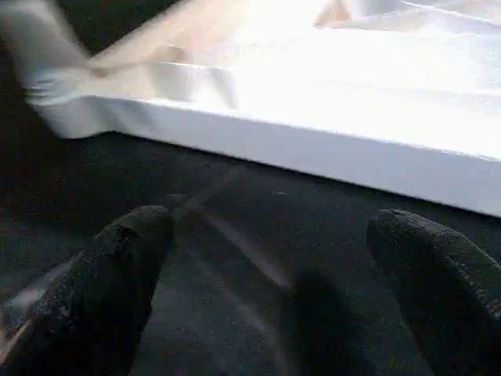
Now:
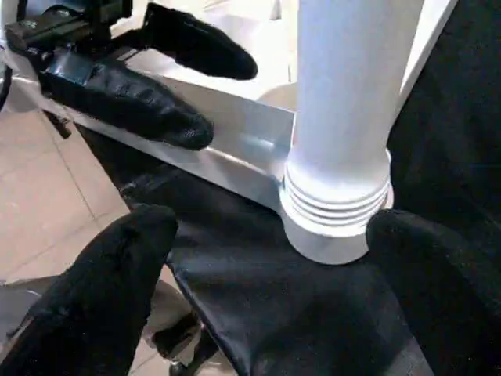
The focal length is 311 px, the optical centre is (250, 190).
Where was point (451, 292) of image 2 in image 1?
on the gripper
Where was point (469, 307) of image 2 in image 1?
on the gripper
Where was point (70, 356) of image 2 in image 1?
on the gripper
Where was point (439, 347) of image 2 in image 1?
on the gripper
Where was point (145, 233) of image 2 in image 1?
on the gripper
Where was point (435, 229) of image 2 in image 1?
on the gripper
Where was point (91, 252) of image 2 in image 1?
on the gripper
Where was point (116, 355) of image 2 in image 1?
on the gripper
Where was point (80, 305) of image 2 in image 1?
on the gripper
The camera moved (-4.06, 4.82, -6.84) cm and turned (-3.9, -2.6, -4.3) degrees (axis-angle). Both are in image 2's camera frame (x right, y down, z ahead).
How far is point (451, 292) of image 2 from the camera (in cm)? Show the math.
In image 1: it moves with the camera, so can't triangulate
Estimated depth ≈ 6.7 cm
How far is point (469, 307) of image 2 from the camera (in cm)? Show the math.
In image 1: it moves with the camera, so can't triangulate
Estimated depth ≈ 6.2 cm
